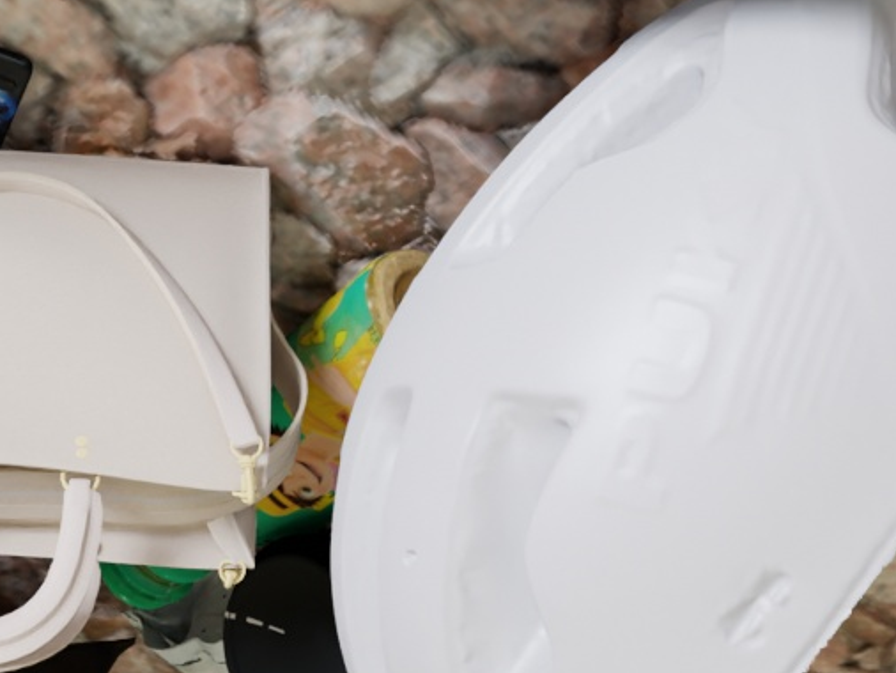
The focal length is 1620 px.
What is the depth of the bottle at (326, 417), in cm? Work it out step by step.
Edge pixels: (426, 254), (133, 610)
Actual span ≈ 18.4 cm
Span in pixels = sqrt((426 - 133)^2 + (610 - 254)^2) = 461 px
Depth = focal length * actual span / span in pixels = 1620 * 18.4 / 461 = 64.7 cm
